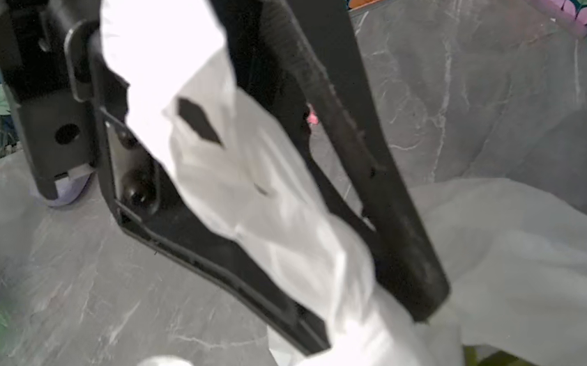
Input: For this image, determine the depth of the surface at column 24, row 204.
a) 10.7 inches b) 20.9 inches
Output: b)
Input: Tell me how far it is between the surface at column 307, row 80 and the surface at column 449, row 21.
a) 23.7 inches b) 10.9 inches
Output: a)
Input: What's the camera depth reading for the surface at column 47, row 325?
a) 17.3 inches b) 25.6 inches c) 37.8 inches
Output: a)
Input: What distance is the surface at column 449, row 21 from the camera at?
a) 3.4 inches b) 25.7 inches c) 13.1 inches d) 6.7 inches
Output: b)
